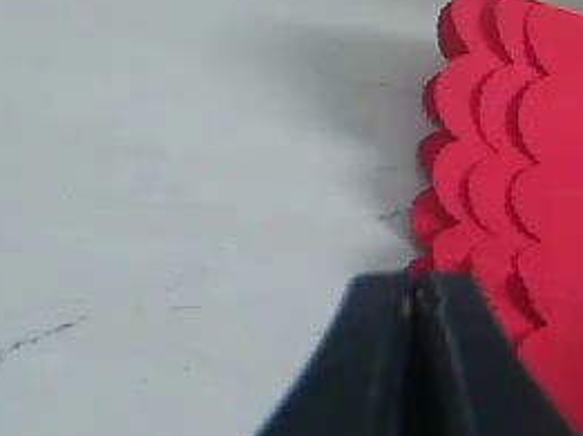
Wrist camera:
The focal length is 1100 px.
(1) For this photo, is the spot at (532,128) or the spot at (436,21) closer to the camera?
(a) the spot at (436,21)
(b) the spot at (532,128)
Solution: b
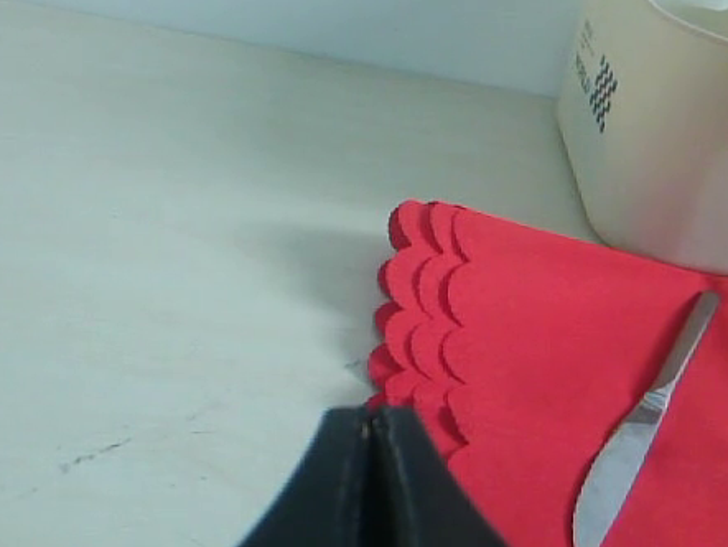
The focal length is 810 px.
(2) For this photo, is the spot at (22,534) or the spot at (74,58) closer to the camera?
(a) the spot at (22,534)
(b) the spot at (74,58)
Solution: a
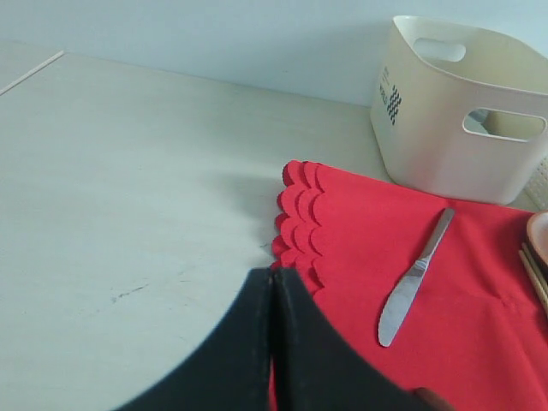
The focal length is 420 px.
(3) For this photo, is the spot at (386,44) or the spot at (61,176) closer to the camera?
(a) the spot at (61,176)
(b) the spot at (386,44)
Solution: a
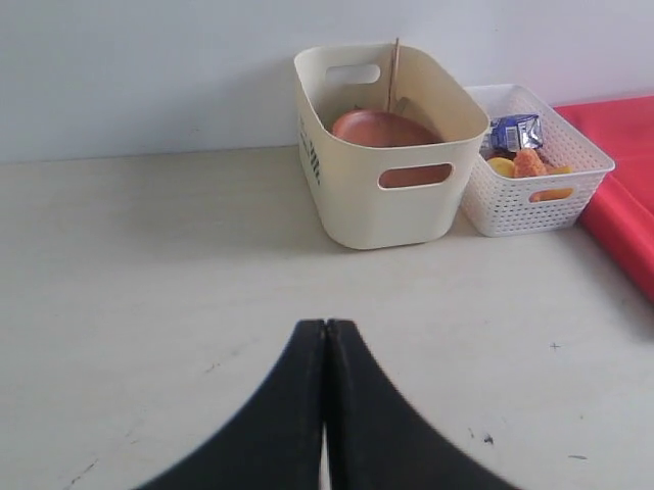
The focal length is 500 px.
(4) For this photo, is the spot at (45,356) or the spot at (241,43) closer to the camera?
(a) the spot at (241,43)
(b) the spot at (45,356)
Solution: b
